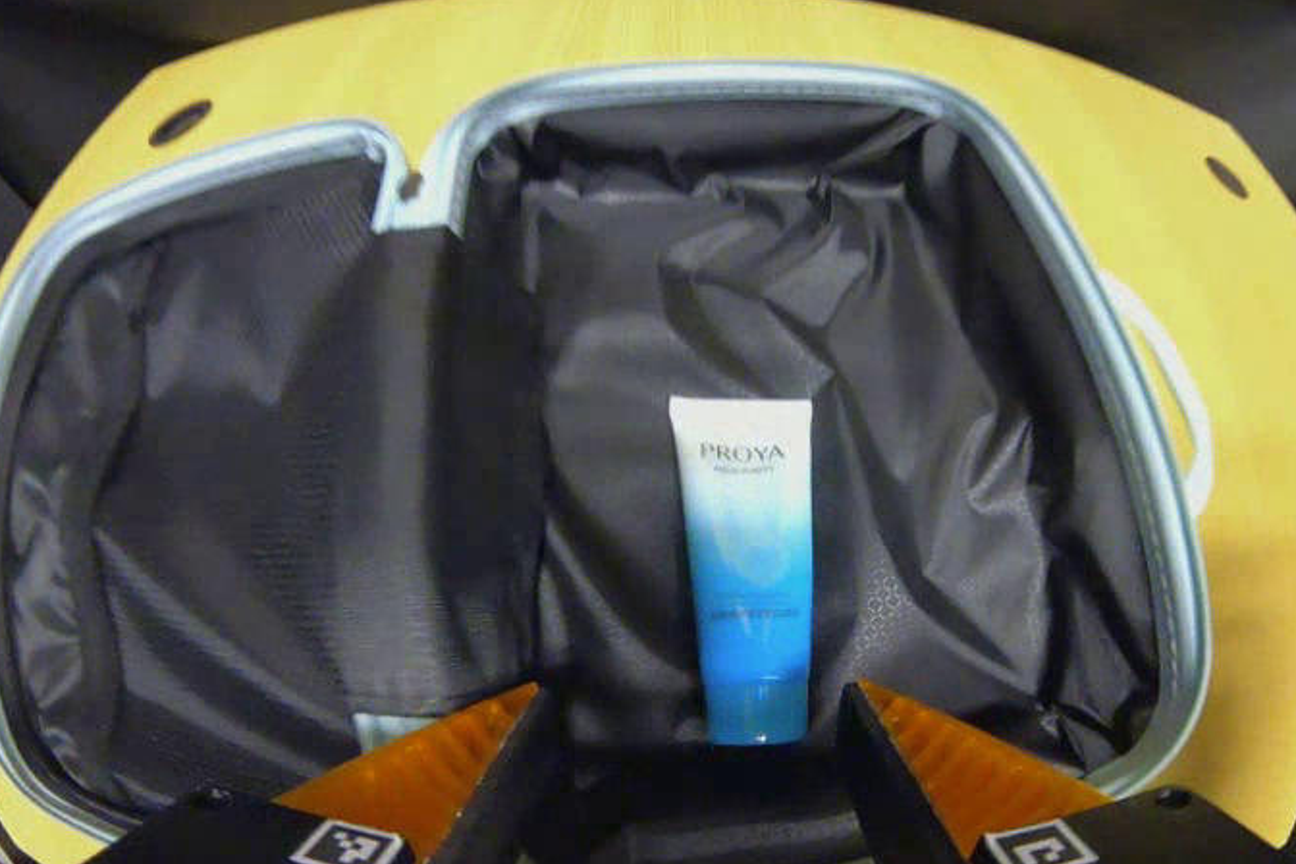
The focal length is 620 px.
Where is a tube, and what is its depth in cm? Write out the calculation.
Position in the image: (735, 434)
Edges: (691, 571), (811, 569)
Size in the image = sqrt((811 - 691)**2 + (571 - 569)**2) = 120 px
Real size ~ 3.6 cm
Depth = focal length * real size / size in the image = 620 * 3.6 / 120 = 18.6 cm
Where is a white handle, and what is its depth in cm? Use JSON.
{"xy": [1138, 315], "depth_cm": 29.0}
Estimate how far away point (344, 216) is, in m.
0.171
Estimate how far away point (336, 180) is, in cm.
17.6
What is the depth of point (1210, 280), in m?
0.314
